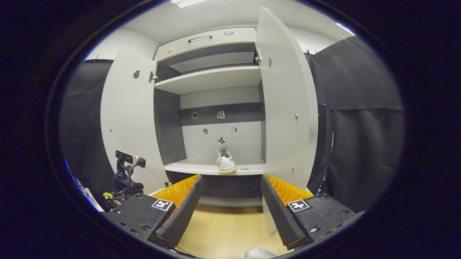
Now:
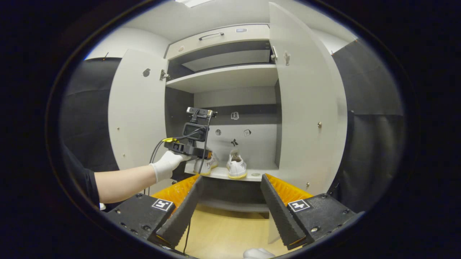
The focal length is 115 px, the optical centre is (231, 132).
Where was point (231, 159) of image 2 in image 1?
[220, 155]
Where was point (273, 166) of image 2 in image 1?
[260, 161]
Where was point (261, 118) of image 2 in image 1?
[246, 116]
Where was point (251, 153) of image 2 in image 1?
[239, 149]
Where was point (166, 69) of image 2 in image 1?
[155, 71]
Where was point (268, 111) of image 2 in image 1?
[252, 109]
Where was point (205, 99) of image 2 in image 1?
[192, 99]
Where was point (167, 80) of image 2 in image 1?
[155, 81]
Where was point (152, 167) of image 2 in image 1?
moved
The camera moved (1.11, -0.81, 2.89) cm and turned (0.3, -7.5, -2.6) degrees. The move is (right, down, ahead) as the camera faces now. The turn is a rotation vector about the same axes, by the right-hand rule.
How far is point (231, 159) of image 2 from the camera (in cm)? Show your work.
In image 1: (220, 155)
Lens distortion: small
Corrected for the turn = (220, 155) rotated by (-0.3, 7.5, 2.6) degrees = (234, 155)
Shift in y = 155 - 159 = -4 px, too small to triangulate
Estimated depth ≈ 42.7 cm
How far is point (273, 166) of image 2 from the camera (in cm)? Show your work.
In image 1: (260, 161)
Lens distortion: too large to triangulate
Estimated depth ≈ 53.9 cm
